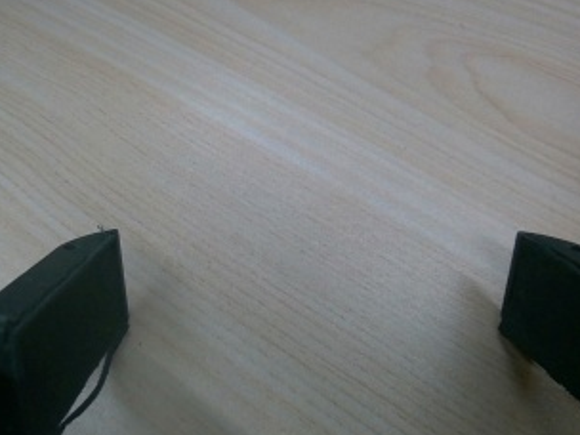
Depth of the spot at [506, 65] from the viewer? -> About 14.1 cm.
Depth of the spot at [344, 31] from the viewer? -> About 14.7 cm.
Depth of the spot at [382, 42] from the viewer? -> About 14.5 cm.
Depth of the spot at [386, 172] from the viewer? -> About 12.0 cm.
